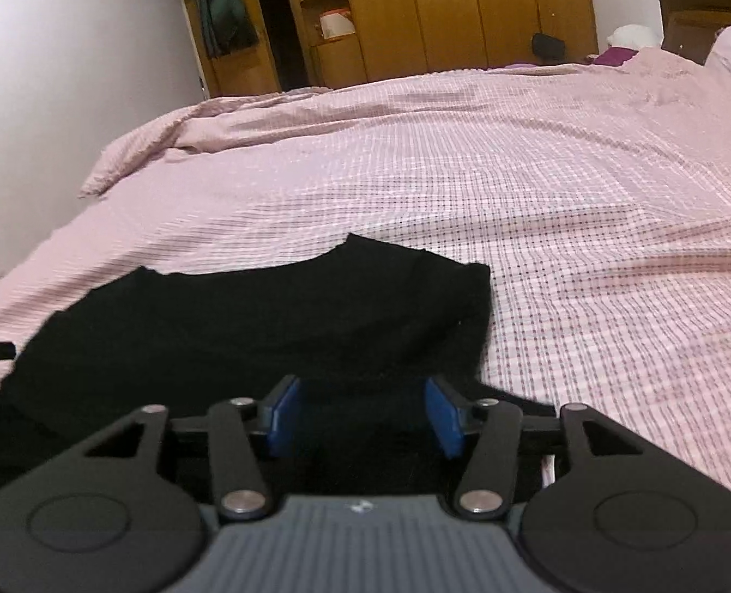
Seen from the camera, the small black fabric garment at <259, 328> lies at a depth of 29.7 cm.
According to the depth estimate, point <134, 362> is 28.9 cm from the camera.
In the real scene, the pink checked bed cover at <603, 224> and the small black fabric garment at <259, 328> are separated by 30.1 cm, point to point.
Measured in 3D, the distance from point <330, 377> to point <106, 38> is 279.6 cm.
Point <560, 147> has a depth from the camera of 49.7 cm.
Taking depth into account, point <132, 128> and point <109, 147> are 154.1 cm apart.
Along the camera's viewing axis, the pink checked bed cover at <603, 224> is 30.8 cm out.
